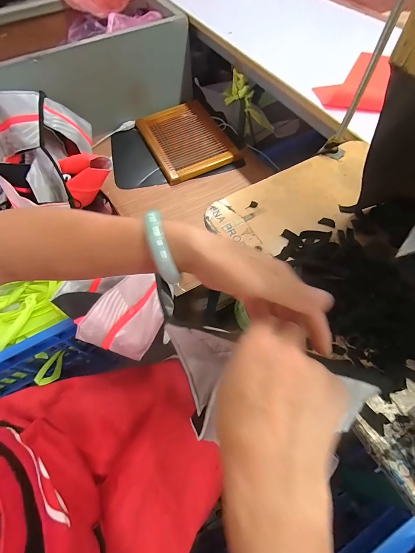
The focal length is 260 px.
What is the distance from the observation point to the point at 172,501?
1.284 ft

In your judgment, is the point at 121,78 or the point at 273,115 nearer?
the point at 121,78

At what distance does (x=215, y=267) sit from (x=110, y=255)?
0.100 meters

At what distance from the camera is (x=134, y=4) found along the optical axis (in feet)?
2.914

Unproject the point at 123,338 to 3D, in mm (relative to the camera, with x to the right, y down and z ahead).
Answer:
(-139, 103, 431)

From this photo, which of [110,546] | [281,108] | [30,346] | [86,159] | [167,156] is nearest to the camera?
[110,546]

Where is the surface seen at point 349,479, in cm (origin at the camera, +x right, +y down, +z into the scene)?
(28.8, 41.4, 53.8)

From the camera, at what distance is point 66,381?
0.526 meters

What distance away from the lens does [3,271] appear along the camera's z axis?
246 mm

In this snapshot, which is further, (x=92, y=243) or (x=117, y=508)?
(x=117, y=508)

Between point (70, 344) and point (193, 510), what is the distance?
0.489 m

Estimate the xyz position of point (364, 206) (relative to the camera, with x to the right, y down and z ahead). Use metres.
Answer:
(0.238, -0.106, 0.403)

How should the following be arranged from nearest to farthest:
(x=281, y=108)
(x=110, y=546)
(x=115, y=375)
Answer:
(x=110, y=546)
(x=115, y=375)
(x=281, y=108)

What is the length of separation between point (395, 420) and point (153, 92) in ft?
3.542

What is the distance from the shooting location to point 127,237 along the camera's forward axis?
236 mm

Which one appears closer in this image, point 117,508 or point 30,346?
point 117,508

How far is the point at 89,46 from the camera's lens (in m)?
0.699

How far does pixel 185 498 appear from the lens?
39.4 cm

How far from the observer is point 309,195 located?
42.7cm

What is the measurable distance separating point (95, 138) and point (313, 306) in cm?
91.2

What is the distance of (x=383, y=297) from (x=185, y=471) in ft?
1.283

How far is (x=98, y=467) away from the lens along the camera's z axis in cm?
43.3

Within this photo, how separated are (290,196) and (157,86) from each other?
2.477 feet
